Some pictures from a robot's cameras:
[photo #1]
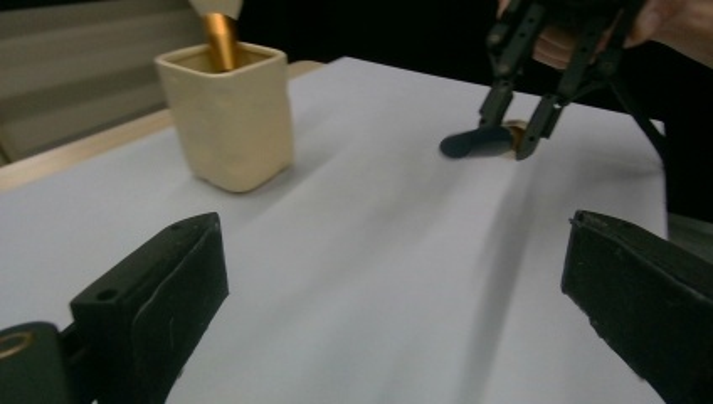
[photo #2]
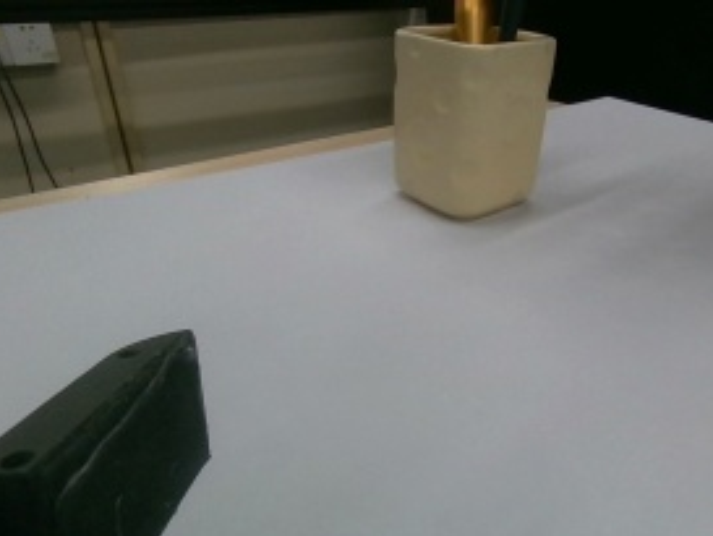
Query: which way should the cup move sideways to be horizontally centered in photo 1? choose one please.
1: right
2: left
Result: 1
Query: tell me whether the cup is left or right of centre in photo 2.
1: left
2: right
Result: 2
